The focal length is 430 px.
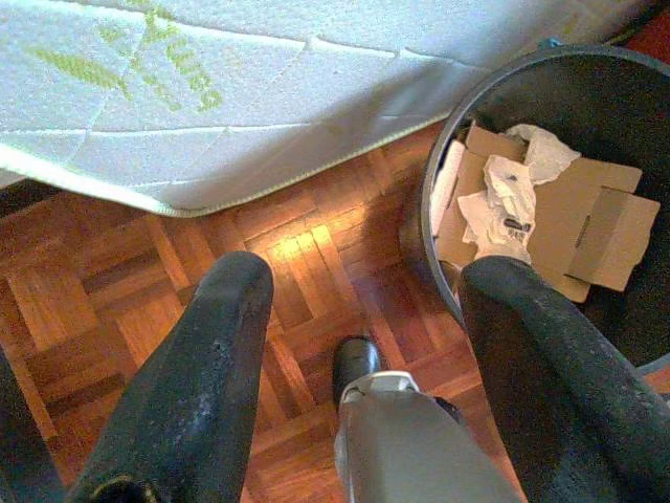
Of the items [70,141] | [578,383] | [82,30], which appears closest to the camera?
[578,383]

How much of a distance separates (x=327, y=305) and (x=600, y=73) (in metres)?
0.440

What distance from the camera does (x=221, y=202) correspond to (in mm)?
584

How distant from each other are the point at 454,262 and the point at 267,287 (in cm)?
42.7

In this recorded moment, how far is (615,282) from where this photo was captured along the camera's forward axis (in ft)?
1.474

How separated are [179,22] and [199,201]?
35.1 cm

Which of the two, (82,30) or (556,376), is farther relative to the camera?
(82,30)

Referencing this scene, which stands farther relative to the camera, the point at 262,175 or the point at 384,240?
the point at 384,240

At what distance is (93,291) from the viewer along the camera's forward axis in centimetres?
62.7

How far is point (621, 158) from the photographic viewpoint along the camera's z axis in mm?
453

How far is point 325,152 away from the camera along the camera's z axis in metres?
0.548

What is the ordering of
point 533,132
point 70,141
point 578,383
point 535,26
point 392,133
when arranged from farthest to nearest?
point 392,133 > point 533,132 > point 535,26 > point 70,141 > point 578,383

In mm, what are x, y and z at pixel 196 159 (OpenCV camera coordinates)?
(-127, -83, 382)

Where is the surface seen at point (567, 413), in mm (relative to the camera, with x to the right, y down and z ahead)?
(35, 24, 62)

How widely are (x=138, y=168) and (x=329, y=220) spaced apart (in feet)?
1.089

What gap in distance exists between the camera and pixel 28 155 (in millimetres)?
259

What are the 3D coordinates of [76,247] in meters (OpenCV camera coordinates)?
(-0.390, -0.006, 0.628)

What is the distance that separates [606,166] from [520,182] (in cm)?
9.4

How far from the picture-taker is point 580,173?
473mm

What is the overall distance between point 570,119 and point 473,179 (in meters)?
0.119

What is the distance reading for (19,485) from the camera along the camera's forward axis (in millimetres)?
565

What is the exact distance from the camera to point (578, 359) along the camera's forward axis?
64 millimetres

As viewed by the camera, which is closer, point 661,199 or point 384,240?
point 661,199
